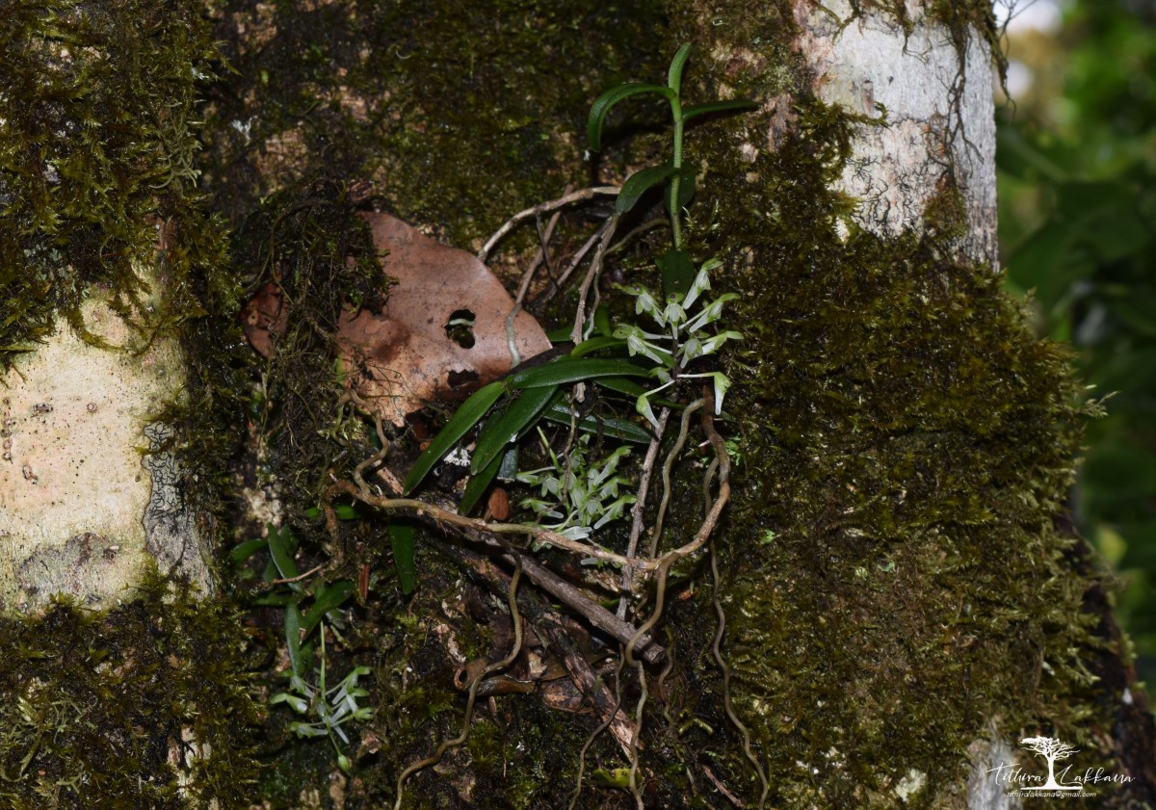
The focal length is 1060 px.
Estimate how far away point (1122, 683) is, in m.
0.35
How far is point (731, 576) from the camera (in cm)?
29.1
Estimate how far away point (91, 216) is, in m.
0.27
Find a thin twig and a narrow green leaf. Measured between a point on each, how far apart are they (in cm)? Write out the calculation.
Thin twig: at (564, 593), depth: about 28.3 cm
Narrow green leaf: at (572, 372), depth: about 28.0 cm
Difference in the image plane: about 5.9 cm
Depth difference = 28.3 - 28.0 = 0.3 cm
Straight-line distance = sqrt(difference in the image plane^2 + depth difference^2) = sqrt(5.9^2 + 0.3^2) = 5.9 cm
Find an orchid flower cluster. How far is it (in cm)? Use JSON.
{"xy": [678, 335], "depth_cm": 29.4}
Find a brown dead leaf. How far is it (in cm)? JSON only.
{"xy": [417, 325], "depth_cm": 30.4}
